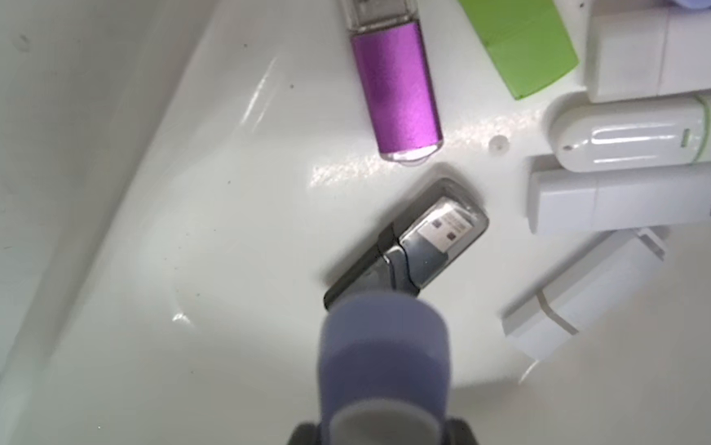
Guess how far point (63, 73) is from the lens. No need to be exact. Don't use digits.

Fourteen centimetres

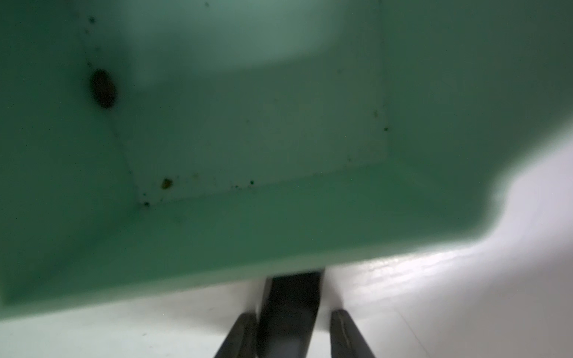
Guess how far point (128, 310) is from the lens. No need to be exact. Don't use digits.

Nine centimetres

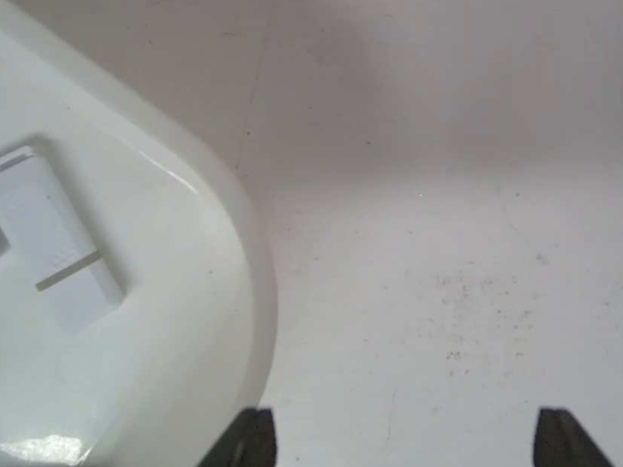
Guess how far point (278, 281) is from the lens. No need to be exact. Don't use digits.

Nineteen centimetres

